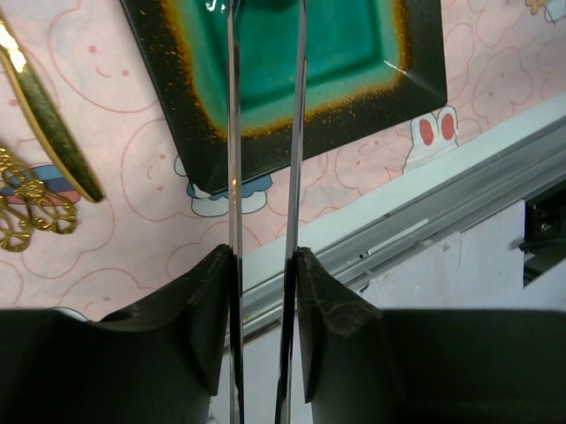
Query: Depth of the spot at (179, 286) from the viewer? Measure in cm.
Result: About 9.8 centimetres.
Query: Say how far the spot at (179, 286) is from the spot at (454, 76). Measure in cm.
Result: About 29.6 centimetres.
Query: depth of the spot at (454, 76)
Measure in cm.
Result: About 29.1 centimetres.
